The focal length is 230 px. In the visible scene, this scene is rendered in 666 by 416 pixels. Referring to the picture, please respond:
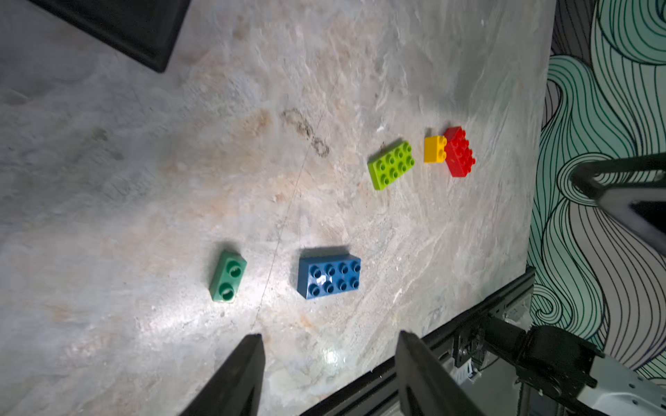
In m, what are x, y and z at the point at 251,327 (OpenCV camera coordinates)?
(-0.068, 0.095, 0.206)

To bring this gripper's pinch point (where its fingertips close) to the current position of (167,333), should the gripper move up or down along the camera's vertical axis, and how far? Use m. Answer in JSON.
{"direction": "down", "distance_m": 0.033}

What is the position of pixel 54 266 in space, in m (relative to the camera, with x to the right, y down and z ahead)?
(-0.159, 0.029, 0.135)

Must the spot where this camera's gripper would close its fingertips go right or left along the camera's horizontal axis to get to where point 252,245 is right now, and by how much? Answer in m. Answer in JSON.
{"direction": "left", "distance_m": 0.065}

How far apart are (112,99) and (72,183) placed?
5.2cm

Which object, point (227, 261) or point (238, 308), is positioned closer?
point (227, 261)

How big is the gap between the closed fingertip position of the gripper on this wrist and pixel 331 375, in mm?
210

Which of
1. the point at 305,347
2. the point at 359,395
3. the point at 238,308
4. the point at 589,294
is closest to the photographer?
the point at 238,308

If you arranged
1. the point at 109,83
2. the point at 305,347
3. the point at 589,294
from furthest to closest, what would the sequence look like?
1. the point at 589,294
2. the point at 305,347
3. the point at 109,83

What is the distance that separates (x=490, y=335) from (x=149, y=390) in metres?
0.517

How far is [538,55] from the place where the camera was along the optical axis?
18.92 inches

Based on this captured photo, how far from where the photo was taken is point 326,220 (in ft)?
0.782

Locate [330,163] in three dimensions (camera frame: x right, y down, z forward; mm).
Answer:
(1, -45, 233)

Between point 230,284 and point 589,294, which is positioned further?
point 589,294

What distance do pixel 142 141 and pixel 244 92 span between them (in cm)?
7.6

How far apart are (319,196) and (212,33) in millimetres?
143

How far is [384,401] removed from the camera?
12.64 inches

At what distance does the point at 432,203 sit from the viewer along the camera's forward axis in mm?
335

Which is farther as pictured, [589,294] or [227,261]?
[589,294]

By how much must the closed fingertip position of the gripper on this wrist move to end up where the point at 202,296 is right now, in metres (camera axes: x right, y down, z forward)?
(-0.098, 0.011, 0.086)

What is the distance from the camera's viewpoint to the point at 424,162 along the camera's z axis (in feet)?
1.026

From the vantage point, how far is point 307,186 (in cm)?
22.2

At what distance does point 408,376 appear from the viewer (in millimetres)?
82

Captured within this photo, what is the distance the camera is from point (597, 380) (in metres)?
0.319

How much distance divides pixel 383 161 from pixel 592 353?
41.5 centimetres

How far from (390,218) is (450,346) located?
0.914 ft

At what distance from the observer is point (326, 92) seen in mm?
223
